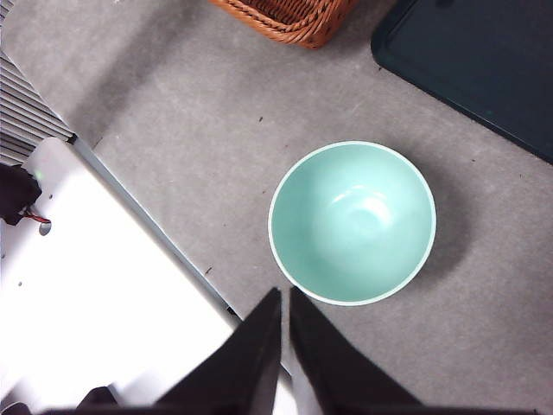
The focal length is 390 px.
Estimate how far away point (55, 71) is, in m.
0.524
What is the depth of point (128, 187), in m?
0.430
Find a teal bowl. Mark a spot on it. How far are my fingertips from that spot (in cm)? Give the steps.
Where the fingertips would meet: pixel (286, 299), depth ≈ 12.3 cm
Teal bowl: pixel (350, 220), depth ≈ 33.4 cm
Ahead = object depth − fingertip depth = 33.4 − 12.3 = 21.1 cm
Right of the fingertips ≈ 5.7 cm
Down from the fingertips ≈ -1.7 cm
Straight-line distance = √(ahead² + right² + down²) = √(21.1² + 5.7² + (-1.7)²) = 21.9 cm
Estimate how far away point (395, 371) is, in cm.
29.4
